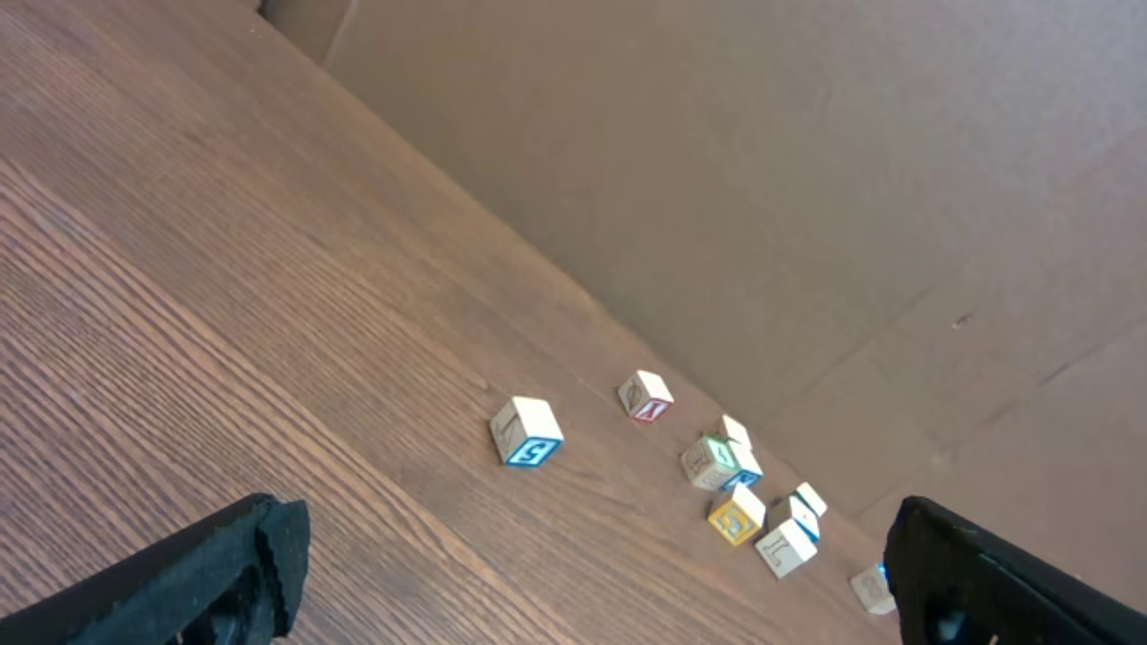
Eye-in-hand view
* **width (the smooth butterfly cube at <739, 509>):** 3.6 cm
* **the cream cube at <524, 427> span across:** 3.8 cm
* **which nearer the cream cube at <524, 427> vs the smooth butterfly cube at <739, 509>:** the cream cube
